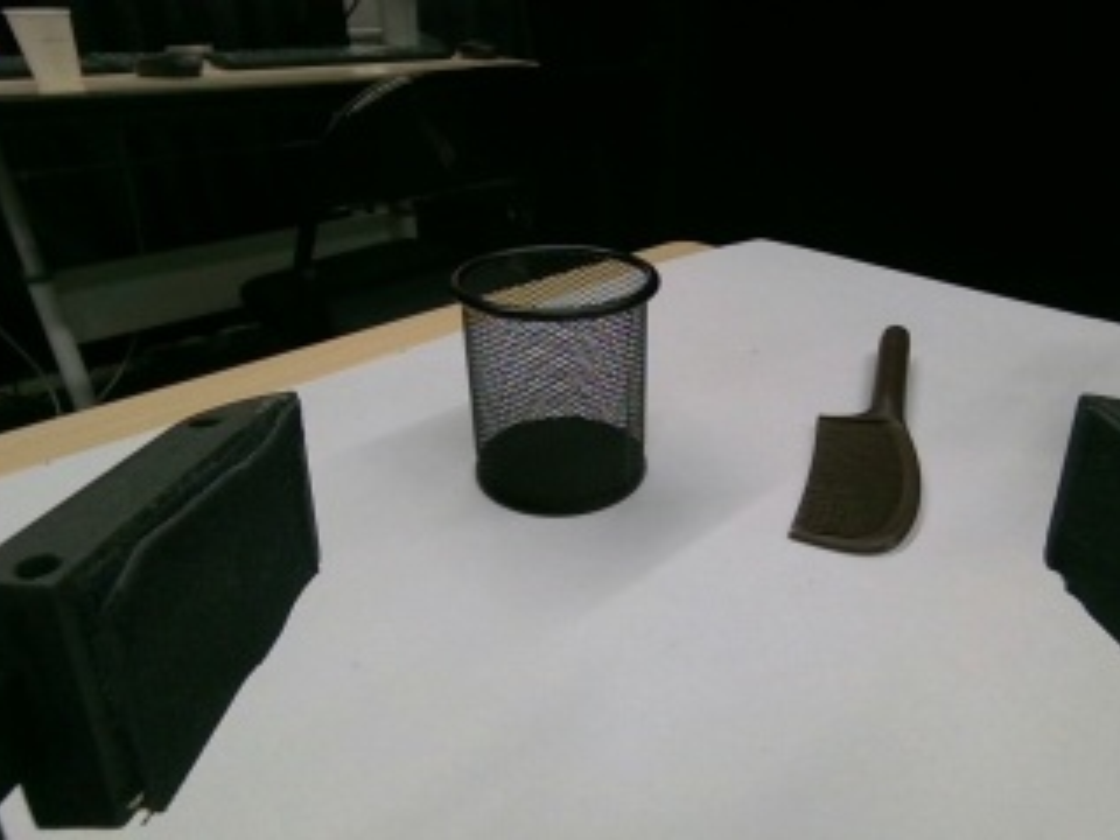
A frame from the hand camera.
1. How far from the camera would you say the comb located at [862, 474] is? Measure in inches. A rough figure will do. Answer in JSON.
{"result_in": 14}
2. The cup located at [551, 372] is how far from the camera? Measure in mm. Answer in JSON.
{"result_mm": 309}
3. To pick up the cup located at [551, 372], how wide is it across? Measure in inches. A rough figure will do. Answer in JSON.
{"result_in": 3}
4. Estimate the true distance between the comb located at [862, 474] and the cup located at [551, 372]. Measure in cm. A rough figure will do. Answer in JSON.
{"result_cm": 16}
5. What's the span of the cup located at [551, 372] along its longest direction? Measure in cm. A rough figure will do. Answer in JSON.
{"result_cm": 13}
